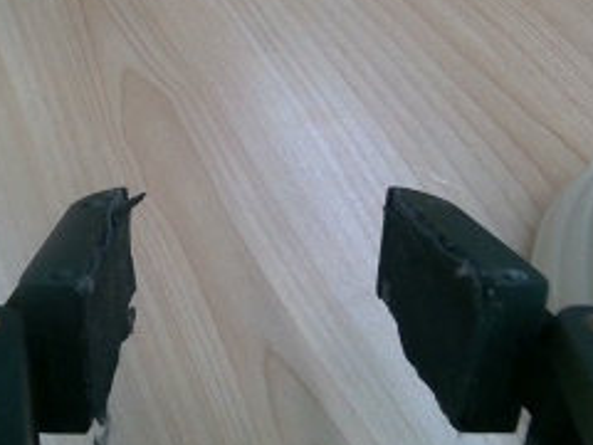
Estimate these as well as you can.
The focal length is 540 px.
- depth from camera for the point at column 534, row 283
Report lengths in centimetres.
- 7 centimetres
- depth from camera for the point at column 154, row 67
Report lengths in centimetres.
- 22 centimetres
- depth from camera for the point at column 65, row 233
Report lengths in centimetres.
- 8 centimetres
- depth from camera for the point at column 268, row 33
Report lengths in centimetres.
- 22 centimetres
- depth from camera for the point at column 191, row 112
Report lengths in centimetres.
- 21 centimetres
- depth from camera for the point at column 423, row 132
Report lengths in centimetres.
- 20 centimetres
